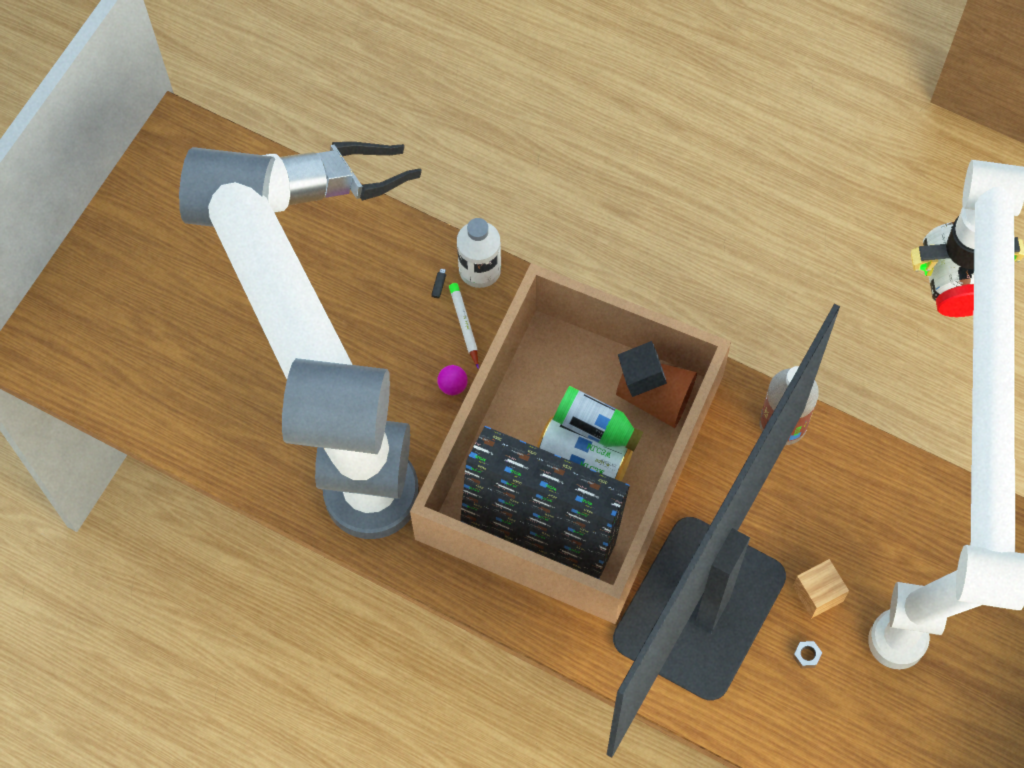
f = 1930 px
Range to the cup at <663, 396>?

8.7ft

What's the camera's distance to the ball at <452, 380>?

8.9ft

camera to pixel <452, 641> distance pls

11.0ft

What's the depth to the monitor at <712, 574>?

7.8ft

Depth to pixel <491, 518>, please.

8.6ft

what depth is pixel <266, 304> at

7.7ft

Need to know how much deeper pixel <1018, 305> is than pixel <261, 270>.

3.9ft

